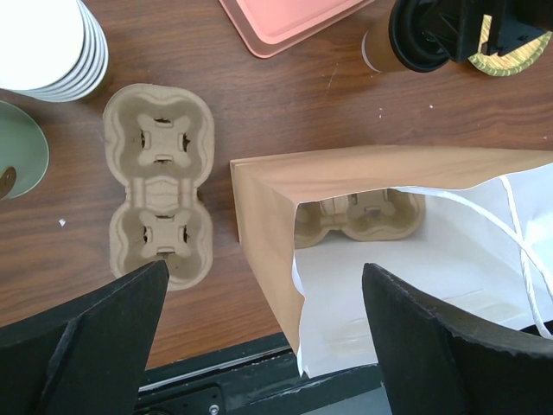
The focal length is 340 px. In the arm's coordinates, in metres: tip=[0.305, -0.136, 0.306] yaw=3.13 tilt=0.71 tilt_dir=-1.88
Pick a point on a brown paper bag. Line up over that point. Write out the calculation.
Brown paper bag: at (271, 185)
Going straight down, the gripper lands at: (214, 190)
Error right in the image ≈ 0.024 m
Error up in the image ≈ 0.027 m
Image right, in the arm's axes = (cos(yaw), sin(yaw)) = (cos(3.13), sin(3.13)) = (-1.000, 0.012)
Image up, in the arm's axes = (-sin(yaw), cos(yaw)) = (-0.012, -1.000)
Move = error right × image right + error up × image up = 0.024 × (-1.000, 0.012) + 0.027 × (-0.012, -1.000) = (-0.024, -0.027) m
Goal = tip + move = (0.305, -0.136) + (-0.024, -0.027) = (0.281, -0.163) m
Length of the move = √((-0.024)² + (-0.027)²) = 0.036 m
Lined up before moving (within 0.02 m)? 0.036 ≥ 0.02, so no
